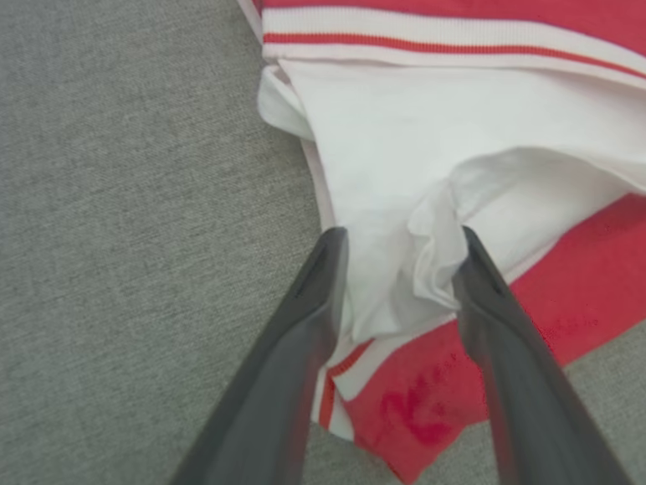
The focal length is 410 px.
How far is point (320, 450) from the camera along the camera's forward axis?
0.432 ft

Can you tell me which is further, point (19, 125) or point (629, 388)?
point (19, 125)

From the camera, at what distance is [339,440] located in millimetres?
132

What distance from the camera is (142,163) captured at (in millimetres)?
147

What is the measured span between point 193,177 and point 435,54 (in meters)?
0.092

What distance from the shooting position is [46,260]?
0.470ft

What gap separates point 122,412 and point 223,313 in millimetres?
41

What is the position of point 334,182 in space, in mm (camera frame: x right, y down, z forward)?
(3, -18, 117)

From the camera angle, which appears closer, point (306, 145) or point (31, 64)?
point (306, 145)

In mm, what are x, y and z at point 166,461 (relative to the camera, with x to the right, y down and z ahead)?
(-46, 66, 133)

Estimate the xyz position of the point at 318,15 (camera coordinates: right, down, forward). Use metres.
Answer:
(-0.002, -0.074, 0.128)

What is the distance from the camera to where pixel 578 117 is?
0.401 feet

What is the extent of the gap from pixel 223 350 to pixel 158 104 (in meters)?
0.089

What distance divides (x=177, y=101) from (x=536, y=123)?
125mm

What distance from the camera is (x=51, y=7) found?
16.2cm

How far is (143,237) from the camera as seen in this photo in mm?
142

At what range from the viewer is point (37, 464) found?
13.5cm

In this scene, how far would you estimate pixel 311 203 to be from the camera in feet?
0.461

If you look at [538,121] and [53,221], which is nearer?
[538,121]

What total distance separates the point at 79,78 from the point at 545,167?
0.165 metres
